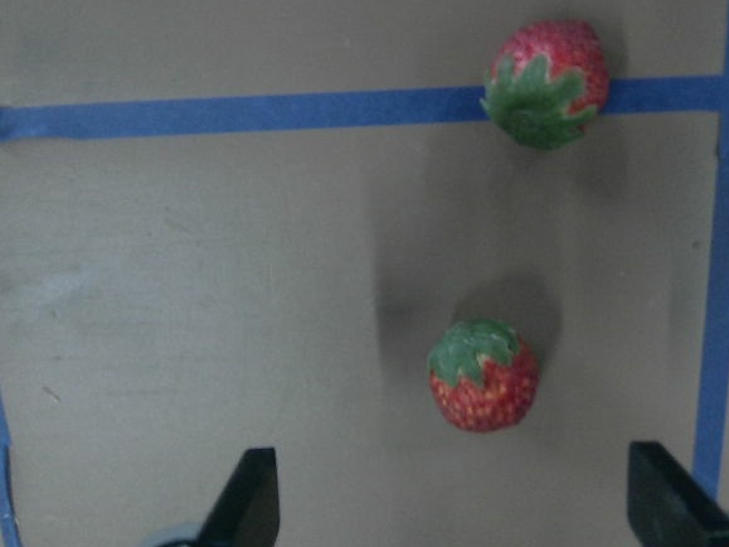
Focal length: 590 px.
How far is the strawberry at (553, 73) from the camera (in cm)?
15.3
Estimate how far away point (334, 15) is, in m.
0.164
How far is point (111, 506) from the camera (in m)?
0.197
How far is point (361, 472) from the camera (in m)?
0.198
